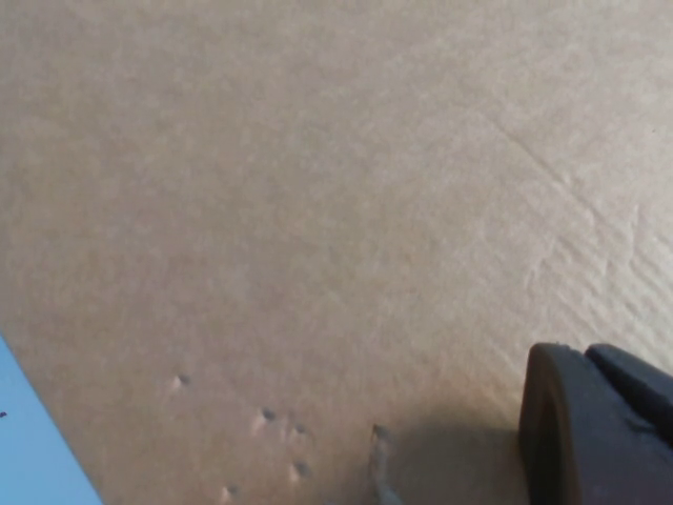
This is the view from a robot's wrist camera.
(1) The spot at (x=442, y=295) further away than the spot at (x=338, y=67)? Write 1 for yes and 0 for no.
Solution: 0
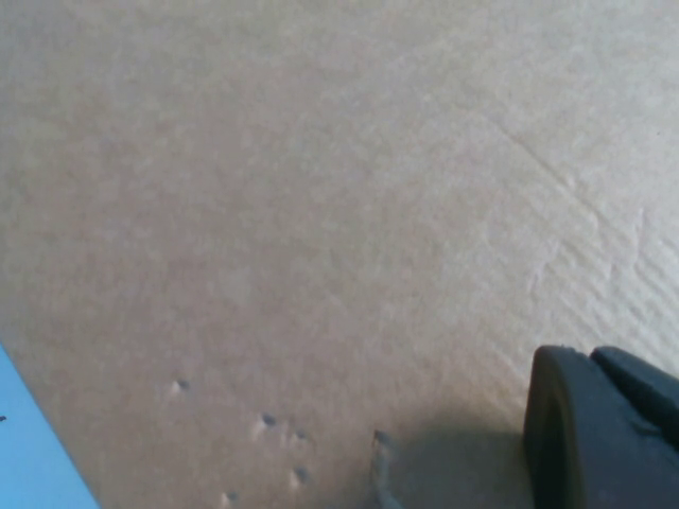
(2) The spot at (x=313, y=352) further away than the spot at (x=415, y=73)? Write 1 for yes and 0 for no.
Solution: 0
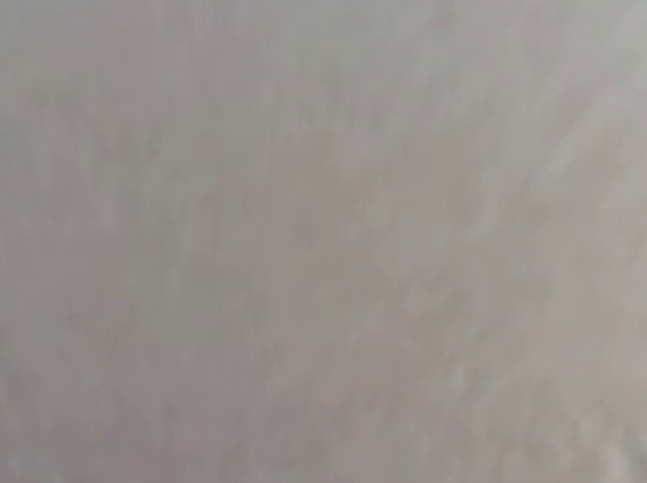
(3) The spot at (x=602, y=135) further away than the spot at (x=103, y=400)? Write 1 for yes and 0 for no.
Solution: 1
